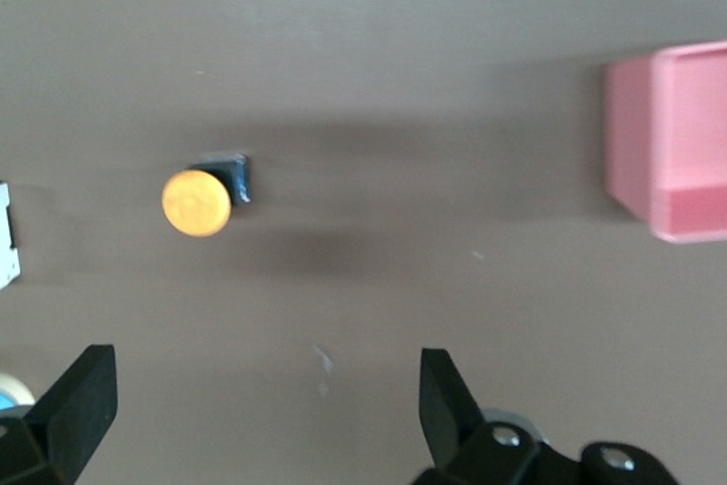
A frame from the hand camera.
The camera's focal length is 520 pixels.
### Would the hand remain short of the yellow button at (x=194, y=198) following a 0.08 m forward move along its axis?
Yes

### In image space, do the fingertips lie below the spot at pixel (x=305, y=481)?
No

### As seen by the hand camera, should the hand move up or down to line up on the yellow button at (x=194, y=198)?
Up

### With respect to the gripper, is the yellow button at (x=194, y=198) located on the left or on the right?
Left

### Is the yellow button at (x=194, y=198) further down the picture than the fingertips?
No

